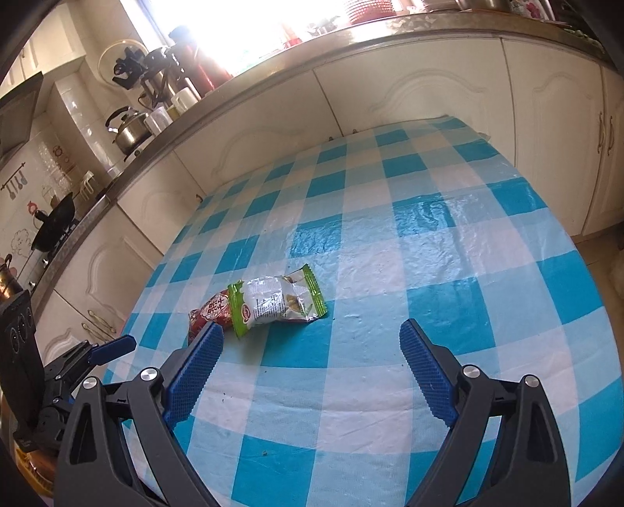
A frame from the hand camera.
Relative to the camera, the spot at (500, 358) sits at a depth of 10.2 cm.
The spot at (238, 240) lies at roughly 32.1 cm from the camera.
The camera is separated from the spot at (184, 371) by 7.2 cm.
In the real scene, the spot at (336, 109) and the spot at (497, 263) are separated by 41.0 cm, point to point.
